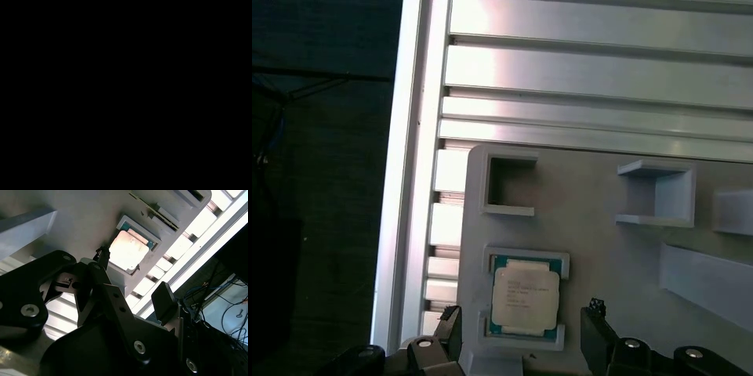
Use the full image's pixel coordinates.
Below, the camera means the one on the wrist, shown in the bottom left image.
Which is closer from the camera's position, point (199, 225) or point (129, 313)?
point (129, 313)

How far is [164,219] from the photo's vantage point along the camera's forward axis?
0.531ft

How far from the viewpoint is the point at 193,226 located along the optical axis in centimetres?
19.5

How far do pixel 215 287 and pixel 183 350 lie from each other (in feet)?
3.596

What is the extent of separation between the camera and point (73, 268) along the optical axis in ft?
0.347

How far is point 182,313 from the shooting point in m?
0.113

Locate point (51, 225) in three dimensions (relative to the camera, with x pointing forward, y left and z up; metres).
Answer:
(0.188, 0.088, 0.070)

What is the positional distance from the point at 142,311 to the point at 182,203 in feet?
0.591

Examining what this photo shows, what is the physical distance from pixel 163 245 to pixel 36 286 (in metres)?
0.167

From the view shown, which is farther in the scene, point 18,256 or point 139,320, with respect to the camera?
point 18,256

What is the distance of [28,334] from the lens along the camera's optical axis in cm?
5.8

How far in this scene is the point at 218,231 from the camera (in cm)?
20.0

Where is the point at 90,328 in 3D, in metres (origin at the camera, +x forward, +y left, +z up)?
(0.071, 0.015, -0.022)

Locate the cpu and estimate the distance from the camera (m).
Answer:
(127, 250), 0.189 m

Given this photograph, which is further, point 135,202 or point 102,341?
point 135,202

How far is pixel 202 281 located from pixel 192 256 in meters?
1.168

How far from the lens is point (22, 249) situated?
8.11 inches

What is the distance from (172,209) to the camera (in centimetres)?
17.8
